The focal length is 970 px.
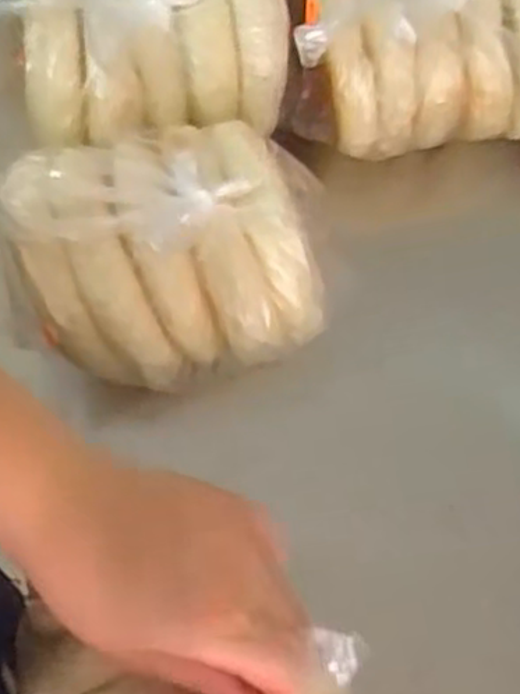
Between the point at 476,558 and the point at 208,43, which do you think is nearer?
the point at 208,43

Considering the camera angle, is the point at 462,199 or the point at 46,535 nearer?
the point at 46,535

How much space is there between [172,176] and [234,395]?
0.530 ft

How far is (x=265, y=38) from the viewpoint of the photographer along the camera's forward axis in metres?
0.541

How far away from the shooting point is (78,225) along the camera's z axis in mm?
477

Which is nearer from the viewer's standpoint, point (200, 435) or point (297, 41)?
point (297, 41)

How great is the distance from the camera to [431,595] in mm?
631

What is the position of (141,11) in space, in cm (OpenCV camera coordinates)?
(-6.5, -18.4, 52.5)

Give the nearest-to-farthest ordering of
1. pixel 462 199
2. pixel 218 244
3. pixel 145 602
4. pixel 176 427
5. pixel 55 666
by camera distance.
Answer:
pixel 145 602 → pixel 55 666 → pixel 218 244 → pixel 176 427 → pixel 462 199

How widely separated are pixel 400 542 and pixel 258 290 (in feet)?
0.727

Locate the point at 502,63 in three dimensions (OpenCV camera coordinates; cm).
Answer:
(14.0, -16.6, 58.5)

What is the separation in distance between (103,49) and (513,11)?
0.238 meters

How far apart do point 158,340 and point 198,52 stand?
170 millimetres

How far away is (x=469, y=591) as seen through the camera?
24.69 inches

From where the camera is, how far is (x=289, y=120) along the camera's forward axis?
612 millimetres

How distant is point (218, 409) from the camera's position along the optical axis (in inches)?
23.85

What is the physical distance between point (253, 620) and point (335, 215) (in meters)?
0.399

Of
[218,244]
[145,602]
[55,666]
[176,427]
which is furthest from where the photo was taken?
[176,427]

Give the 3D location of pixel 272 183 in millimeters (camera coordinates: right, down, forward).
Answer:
(6, -87, 514)

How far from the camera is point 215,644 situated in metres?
0.367

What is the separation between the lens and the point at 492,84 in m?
0.588

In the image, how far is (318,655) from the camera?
15.25 inches

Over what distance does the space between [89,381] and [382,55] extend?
25.7 cm
